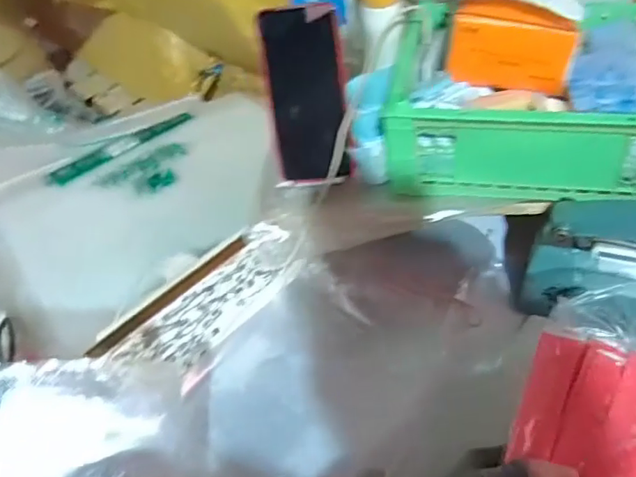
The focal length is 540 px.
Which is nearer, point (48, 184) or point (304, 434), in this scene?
point (304, 434)

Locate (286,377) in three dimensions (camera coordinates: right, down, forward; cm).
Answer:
(-2.9, 13.8, 54.0)

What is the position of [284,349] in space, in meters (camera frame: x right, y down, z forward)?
(-0.032, 0.114, 0.561)

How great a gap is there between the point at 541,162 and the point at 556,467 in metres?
0.311

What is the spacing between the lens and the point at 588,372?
0.330 meters

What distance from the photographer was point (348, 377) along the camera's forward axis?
20.79 inches

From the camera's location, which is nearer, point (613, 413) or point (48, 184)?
point (613, 413)

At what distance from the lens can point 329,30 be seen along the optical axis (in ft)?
1.611

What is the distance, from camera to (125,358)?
0.494m

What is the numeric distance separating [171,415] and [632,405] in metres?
0.390

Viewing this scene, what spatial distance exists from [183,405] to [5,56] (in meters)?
1.321

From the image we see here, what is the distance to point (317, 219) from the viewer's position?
0.552 meters

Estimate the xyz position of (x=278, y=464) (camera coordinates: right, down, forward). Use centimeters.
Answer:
(-3.3, 20.3, 49.0)

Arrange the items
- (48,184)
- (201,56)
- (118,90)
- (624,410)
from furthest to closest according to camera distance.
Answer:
(118,90), (201,56), (48,184), (624,410)

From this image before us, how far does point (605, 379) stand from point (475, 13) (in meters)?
0.346

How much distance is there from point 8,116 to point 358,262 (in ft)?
3.649

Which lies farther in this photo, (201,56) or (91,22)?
(91,22)

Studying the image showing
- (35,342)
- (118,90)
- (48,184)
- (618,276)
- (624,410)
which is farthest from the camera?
(118,90)

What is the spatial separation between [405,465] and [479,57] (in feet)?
1.273

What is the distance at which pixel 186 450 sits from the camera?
19.76 inches

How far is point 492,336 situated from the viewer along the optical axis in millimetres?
570

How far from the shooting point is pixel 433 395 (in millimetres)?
490

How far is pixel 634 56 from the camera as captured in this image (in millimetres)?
499
